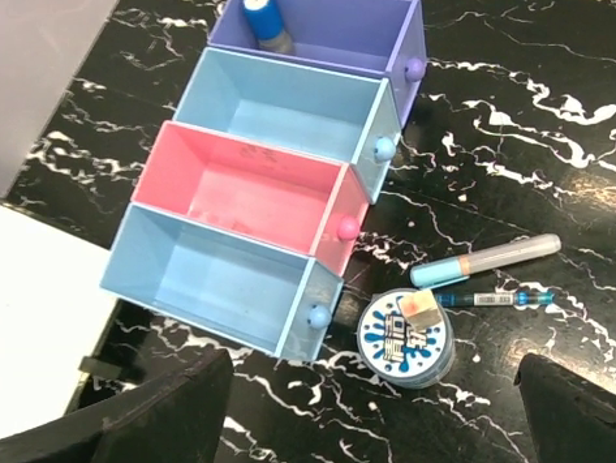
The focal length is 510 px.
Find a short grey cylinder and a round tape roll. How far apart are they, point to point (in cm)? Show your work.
Short grey cylinder: pixel (266, 20), depth ≈ 44.3 cm
Round tape roll: pixel (404, 342), depth ≈ 34.2 cm
Gap across the image ≈ 29.8 cm
Depth gap = 44.3 - 34.2 = 10.1 cm
Straight-line distance = √(gap across the image² + depth gap²) = √(29.8² + 10.1²) = 31.5 cm
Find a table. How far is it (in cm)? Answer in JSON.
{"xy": [615, 153], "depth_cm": 41.8}
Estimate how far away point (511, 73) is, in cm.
45.1
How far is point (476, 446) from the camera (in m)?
0.39
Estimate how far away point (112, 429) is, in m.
0.09
